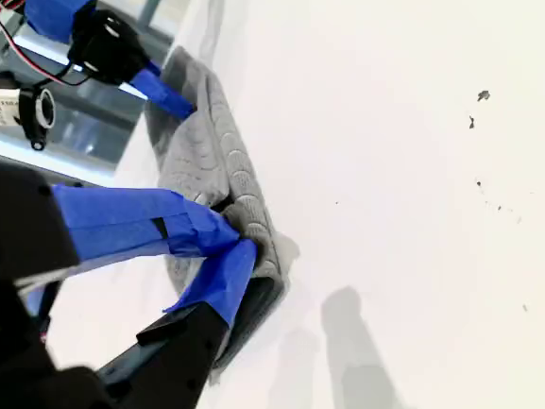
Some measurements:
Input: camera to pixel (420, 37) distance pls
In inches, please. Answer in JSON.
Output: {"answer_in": 6.3}
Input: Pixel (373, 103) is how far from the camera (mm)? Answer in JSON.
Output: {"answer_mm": 172}
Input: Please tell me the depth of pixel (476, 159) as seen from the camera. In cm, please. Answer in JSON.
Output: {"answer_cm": 12.4}
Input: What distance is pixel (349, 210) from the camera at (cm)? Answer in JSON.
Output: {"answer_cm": 16.5}
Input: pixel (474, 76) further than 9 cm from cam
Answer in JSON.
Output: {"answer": true}
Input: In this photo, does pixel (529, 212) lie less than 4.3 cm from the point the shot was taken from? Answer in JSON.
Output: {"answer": false}
